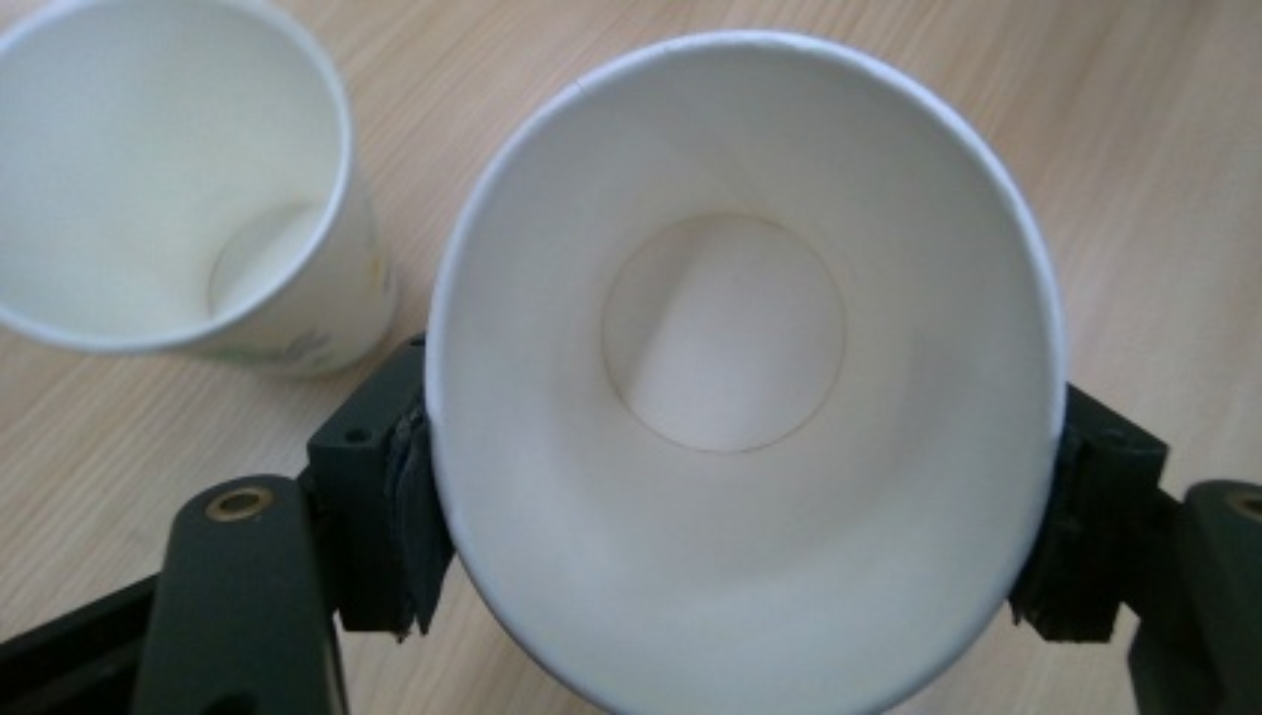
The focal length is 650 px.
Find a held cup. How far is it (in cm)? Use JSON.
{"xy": [745, 370], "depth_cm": 13.0}
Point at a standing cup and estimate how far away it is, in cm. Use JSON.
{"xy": [165, 180], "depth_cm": 15.8}
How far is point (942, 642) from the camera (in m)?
0.075
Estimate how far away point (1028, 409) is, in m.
0.077
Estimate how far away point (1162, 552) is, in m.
0.068
